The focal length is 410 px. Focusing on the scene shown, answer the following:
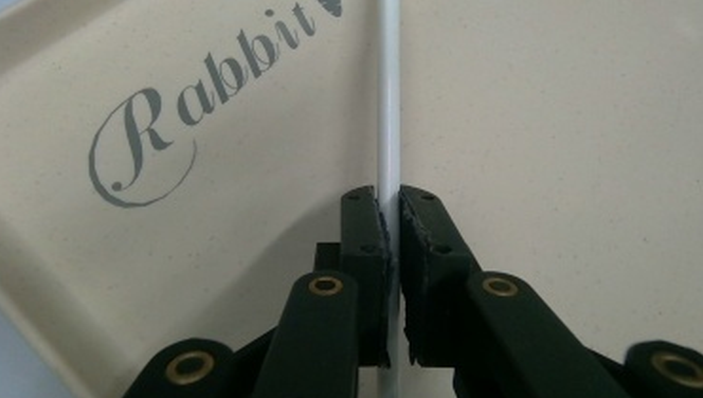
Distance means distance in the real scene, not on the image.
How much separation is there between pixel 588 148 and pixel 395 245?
0.085 m

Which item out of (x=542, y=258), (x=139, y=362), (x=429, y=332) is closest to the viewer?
(x=429, y=332)

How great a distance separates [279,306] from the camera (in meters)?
0.111

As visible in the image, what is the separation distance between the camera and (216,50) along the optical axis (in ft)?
0.444

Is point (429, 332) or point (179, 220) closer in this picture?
point (429, 332)

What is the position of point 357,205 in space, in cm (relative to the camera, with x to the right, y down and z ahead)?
(0.1, 0.1, 9.4)

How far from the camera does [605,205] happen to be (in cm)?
13.0

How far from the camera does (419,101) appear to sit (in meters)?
0.136

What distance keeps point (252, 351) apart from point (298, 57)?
10.2cm

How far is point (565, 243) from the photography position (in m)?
0.124

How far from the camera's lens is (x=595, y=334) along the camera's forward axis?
116 mm

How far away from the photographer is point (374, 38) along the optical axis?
0.143 m

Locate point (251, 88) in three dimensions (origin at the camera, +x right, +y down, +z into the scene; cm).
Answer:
(-3.2, -3.6, 13.2)

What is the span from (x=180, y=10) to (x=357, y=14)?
0.061 metres

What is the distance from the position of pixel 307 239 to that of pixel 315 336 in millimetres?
60

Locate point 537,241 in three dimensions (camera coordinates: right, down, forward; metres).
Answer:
(0.056, 0.013, 0.124)

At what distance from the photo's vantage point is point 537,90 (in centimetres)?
14.3

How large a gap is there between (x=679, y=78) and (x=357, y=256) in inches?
5.99

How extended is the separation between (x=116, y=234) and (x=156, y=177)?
0.019 meters

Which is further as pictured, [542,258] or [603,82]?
[603,82]

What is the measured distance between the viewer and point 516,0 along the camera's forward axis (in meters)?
0.156

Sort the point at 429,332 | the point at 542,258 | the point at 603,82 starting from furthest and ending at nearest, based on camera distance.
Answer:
the point at 603,82
the point at 542,258
the point at 429,332

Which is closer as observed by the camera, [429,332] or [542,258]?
[429,332]
